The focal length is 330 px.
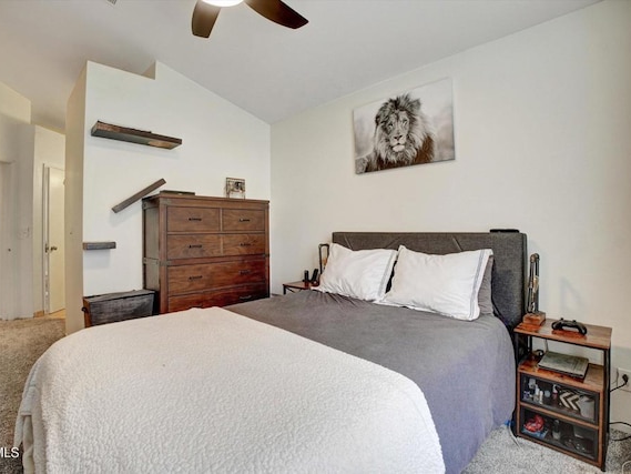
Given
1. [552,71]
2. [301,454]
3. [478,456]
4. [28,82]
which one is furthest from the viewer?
[28,82]

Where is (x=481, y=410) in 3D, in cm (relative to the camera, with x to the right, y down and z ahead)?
(74, 76, 143)

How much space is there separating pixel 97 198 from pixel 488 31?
11.0 ft

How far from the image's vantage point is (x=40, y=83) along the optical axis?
3.90 meters

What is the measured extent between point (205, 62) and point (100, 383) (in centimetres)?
294

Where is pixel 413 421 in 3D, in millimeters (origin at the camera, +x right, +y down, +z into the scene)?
(300, 563, 999)

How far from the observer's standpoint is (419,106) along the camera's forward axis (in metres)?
2.62

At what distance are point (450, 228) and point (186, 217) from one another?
2.27 meters

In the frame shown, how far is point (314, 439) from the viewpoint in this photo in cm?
80

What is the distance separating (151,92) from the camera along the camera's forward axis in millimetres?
3240

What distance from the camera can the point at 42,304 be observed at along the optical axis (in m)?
4.71

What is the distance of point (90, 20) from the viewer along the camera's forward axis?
8.90 feet

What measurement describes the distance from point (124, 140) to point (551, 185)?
136 inches

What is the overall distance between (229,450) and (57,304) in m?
5.51

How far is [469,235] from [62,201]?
5.60 meters

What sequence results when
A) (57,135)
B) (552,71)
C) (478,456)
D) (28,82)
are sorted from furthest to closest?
1. (57,135)
2. (28,82)
3. (552,71)
4. (478,456)

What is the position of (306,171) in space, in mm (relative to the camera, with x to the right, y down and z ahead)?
(-91, -724, 3658)

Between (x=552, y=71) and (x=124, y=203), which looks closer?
(x=552, y=71)

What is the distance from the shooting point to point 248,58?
9.67 ft

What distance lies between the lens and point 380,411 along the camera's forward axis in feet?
3.09

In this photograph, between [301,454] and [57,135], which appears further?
[57,135]

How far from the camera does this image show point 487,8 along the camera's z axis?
1987mm
